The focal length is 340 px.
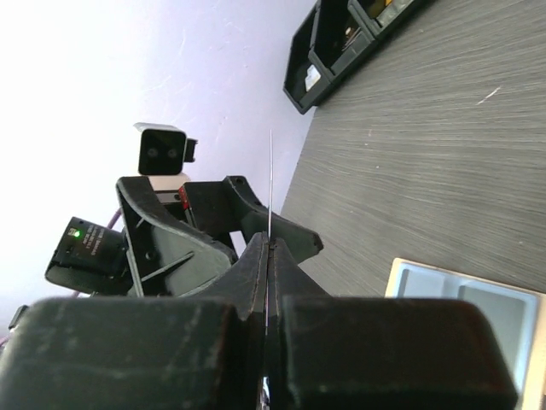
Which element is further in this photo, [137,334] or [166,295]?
[166,295]

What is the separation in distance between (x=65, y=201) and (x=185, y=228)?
1.901 ft

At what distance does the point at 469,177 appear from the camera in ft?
1.011

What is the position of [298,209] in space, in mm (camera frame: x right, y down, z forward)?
(46, 10, 649)

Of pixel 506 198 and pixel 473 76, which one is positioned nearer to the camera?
pixel 506 198

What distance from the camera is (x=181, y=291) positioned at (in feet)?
0.706

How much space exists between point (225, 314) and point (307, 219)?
566 mm

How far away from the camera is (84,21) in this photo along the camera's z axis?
0.611m

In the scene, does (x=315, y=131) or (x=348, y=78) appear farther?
(x=315, y=131)

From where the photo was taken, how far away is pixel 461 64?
35.5cm

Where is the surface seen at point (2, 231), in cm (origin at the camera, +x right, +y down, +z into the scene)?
(-52.5, 5.1, 63.9)

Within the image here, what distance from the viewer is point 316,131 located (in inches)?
26.27

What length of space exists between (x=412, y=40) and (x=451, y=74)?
116 mm

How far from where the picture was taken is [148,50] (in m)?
0.655

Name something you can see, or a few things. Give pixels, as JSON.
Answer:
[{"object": "card holder", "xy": [465, 299]}, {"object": "credit card", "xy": [270, 179]}]

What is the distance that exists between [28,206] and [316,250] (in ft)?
2.153

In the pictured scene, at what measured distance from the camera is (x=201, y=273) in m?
0.199

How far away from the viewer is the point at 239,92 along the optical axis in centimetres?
72.1
